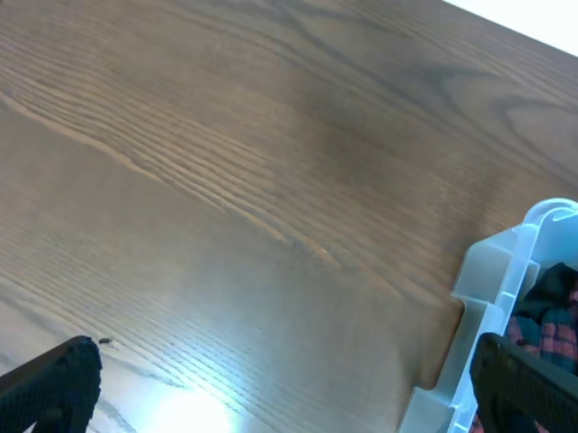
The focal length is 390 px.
**Question:** Work out how far left or right the container at 567,233 is from the claw. Answer in metres.
**Answer:** right 0.24

**Question:** gripper pushed 0.49 metres where it points... still short of the container at 567,233? Return a boolean.
**Answer:** false

